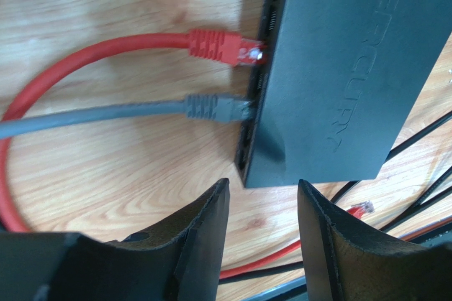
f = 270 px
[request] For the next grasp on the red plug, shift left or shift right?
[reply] Left.
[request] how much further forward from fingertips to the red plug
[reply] ~2.9 cm.
